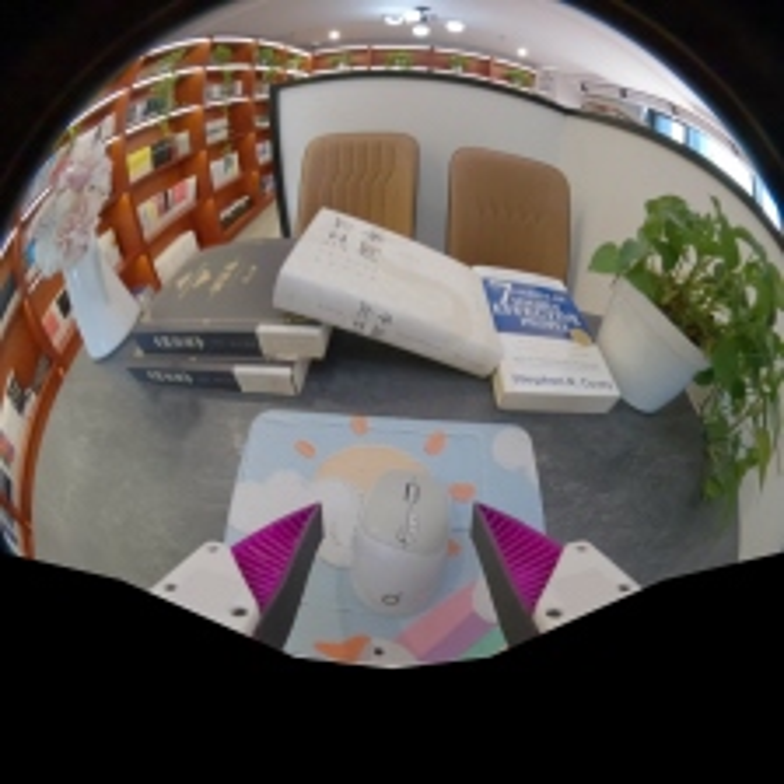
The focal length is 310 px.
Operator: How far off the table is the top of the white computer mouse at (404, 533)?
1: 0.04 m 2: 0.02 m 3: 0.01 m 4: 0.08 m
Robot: 1
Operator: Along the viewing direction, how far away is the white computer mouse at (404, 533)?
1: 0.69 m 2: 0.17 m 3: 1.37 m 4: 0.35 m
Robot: 2
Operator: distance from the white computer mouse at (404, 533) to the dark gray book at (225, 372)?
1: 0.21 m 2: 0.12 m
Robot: 1
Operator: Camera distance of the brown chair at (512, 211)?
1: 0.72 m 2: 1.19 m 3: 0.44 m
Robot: 1
